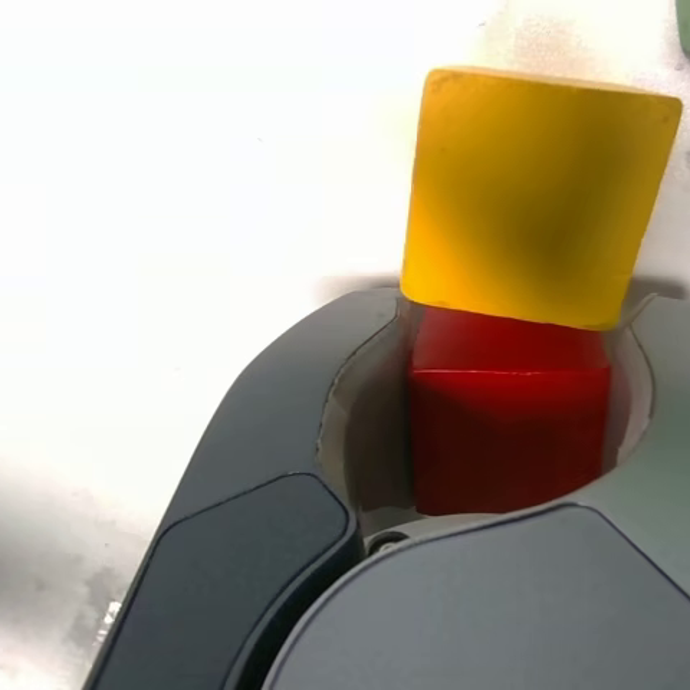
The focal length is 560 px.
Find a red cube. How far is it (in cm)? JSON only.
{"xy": [508, 410], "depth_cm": 10.8}
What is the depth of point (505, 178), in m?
0.09
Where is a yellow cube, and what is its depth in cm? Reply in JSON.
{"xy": [536, 194], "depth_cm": 9.4}
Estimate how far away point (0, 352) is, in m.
0.17
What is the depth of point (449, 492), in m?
0.12
